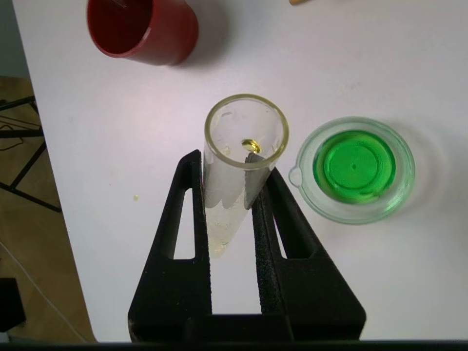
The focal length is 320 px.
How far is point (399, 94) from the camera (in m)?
0.27
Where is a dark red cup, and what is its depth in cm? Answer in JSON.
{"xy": [143, 43], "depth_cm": 27.3}
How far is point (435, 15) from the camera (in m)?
0.25
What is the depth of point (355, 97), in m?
0.28
